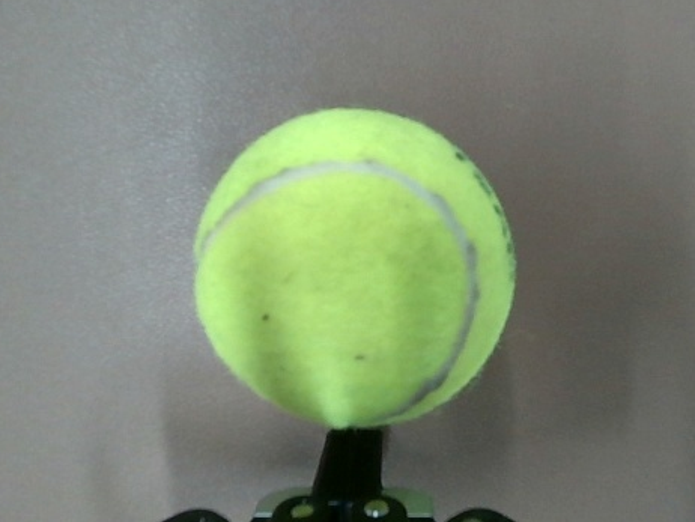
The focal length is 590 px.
- ball pixel: (x=355, y=268)
